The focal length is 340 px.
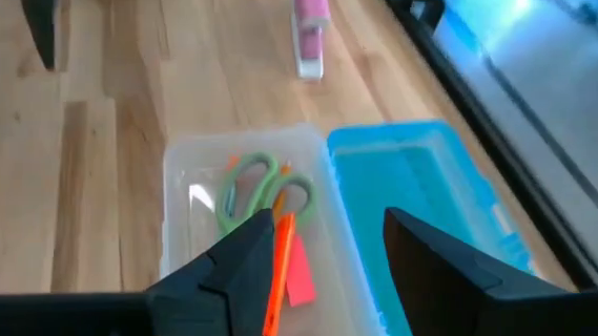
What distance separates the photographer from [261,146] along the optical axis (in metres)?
0.29

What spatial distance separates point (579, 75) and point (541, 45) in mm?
282

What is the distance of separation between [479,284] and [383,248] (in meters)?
0.23

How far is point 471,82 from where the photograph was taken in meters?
0.41

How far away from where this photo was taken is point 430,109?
1.278ft

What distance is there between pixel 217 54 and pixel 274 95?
0.09 metres

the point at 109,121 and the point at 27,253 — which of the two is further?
the point at 109,121

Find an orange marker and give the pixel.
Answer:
[279, 273]

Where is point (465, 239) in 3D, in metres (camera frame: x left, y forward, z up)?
(-0.147, 0.302, -0.064)

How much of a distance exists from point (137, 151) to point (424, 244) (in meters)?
0.28

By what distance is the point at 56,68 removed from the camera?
1.105 feet

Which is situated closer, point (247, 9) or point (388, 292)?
point (388, 292)

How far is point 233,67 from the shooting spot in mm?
375

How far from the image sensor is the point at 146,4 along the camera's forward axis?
409 mm

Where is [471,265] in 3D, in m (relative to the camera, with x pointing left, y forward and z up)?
(-0.034, 0.068, -0.019)

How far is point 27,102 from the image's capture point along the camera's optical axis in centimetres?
31.1

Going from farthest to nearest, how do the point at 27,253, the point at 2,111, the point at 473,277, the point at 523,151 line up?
the point at 523,151, the point at 2,111, the point at 27,253, the point at 473,277

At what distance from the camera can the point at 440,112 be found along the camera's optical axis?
1.276 ft
